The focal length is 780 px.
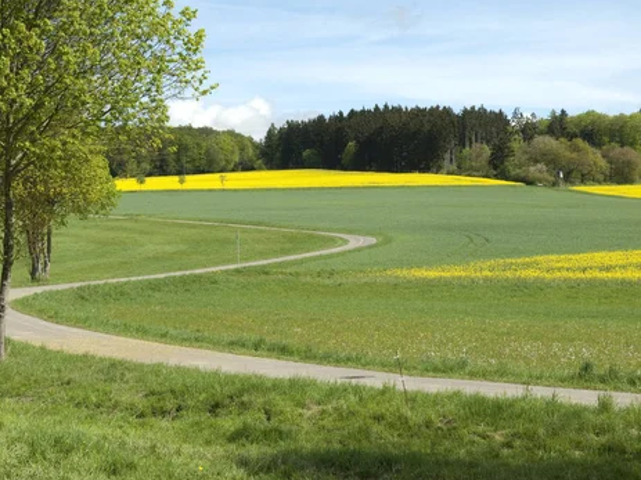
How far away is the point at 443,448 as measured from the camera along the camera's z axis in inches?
397

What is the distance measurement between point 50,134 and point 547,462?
39.4 feet

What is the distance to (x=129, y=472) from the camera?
8.53 m

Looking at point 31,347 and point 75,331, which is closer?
point 31,347

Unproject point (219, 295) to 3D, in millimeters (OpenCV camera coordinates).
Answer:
(-4379, 2400, 33830)

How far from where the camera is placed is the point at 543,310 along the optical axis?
92.7 feet

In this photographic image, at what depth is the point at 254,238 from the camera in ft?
193

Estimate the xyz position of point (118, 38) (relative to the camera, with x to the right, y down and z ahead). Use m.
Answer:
(-4.09, -4.09, 15.63)

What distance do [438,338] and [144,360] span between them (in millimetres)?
8263

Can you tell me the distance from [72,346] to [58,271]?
25.5 metres

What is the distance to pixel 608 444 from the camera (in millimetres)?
10042

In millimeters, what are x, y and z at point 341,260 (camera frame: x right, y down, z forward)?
(1181, 1190, 45099)

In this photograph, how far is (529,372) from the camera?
627 inches

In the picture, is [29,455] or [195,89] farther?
[195,89]

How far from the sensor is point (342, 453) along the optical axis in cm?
969

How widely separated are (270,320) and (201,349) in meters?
6.51

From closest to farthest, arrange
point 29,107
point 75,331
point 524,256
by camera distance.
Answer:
point 29,107, point 75,331, point 524,256

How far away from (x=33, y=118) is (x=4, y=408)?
5.97 meters

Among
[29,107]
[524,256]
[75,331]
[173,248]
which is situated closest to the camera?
[29,107]

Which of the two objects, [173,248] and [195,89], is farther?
[173,248]

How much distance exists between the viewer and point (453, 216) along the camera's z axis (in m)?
80.3

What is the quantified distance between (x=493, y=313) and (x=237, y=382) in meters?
16.0

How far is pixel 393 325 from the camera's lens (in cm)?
2433
